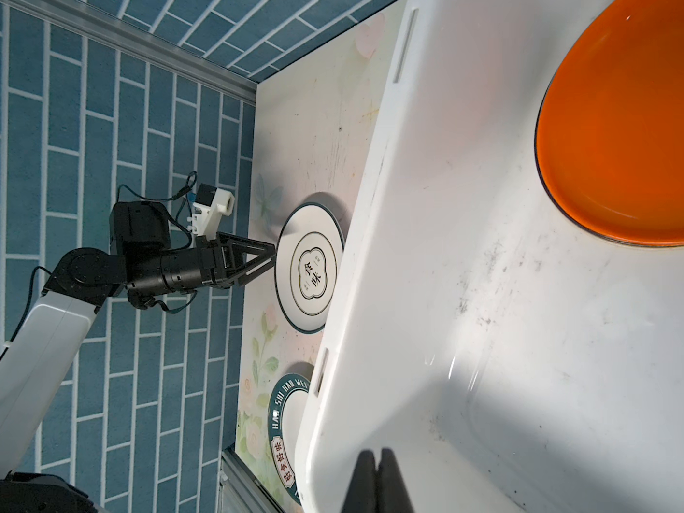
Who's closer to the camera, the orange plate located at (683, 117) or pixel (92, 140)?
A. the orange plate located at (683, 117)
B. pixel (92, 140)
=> A
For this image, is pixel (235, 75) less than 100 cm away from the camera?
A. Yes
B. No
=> A
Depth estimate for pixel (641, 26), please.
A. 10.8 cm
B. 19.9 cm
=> B
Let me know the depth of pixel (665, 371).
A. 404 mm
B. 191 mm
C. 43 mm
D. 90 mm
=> B
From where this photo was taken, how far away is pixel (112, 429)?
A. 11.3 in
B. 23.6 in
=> B
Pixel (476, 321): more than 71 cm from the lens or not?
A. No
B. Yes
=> A
